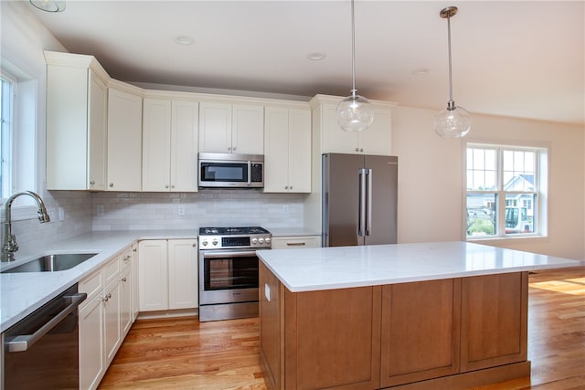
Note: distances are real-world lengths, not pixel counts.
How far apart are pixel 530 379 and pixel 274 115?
3.32 meters

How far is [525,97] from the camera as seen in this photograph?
13.9 ft

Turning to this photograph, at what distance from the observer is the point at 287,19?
239 centimetres

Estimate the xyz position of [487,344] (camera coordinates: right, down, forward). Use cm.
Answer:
(132, 101, 213)

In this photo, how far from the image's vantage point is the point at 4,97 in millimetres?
2240

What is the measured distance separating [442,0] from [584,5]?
103 centimetres

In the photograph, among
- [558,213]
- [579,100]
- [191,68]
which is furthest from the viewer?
[558,213]

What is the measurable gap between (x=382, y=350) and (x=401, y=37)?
2.39 m

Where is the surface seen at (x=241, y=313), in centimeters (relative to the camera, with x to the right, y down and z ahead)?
(-54, 126, 335)

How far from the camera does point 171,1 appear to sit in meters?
2.17

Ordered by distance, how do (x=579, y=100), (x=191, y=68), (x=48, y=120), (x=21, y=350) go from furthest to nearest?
(x=579, y=100), (x=191, y=68), (x=48, y=120), (x=21, y=350)

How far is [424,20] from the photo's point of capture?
7.80 ft

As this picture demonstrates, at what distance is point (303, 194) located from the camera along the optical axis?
13.8 ft

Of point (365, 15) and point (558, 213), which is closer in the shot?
point (365, 15)

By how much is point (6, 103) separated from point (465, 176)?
552 centimetres

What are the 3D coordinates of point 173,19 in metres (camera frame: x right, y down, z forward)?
(-0.90, -1.32, 2.39)

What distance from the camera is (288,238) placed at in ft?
11.5

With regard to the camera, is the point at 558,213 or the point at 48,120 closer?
the point at 48,120

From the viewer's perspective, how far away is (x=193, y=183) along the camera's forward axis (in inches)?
140

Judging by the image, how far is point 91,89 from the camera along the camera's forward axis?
2.71 m

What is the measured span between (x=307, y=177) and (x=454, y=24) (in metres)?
2.12

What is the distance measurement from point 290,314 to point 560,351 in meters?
2.54

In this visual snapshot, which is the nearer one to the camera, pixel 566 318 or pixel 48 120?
pixel 48 120
